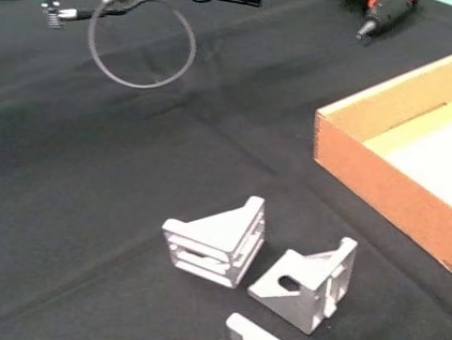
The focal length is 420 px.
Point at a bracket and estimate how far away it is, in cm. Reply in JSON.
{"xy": [302, 289], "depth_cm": 18.4}
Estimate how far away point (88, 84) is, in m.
0.401
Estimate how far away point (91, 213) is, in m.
0.279
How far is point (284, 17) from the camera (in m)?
0.486
